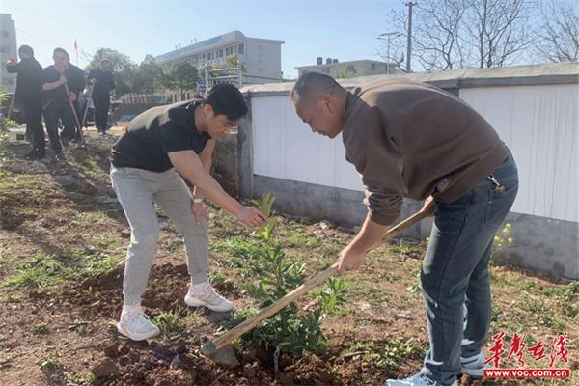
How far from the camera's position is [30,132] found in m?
8.66

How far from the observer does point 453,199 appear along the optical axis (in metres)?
2.20

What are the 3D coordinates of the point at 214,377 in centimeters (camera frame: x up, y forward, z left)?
(-106, 266, 43)

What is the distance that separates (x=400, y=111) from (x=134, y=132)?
1.77m

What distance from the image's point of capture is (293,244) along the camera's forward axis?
18.9 ft

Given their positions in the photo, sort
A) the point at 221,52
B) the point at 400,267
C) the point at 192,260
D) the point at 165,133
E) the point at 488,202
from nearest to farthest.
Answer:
the point at 488,202
the point at 165,133
the point at 192,260
the point at 400,267
the point at 221,52

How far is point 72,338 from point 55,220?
2972mm

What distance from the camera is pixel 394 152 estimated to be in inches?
79.4

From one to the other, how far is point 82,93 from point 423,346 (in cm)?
985

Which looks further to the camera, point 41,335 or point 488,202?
point 41,335

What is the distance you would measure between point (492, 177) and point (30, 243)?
14.9 ft

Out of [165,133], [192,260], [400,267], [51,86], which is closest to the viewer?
[165,133]

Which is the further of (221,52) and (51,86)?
(221,52)

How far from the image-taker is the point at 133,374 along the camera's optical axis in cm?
261

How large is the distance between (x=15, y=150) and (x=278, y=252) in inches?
307

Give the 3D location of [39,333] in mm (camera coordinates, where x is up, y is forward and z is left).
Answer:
(-937, 3092, 1671)

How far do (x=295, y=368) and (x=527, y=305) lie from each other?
2.41m

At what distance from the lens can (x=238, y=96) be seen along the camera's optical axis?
2705mm

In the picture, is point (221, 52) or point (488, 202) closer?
point (488, 202)

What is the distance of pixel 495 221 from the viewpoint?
226cm

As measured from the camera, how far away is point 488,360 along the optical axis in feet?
9.52

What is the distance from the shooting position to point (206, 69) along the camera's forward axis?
14.8 meters

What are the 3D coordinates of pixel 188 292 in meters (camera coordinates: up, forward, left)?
(-0.76, 3.52, 0.77)
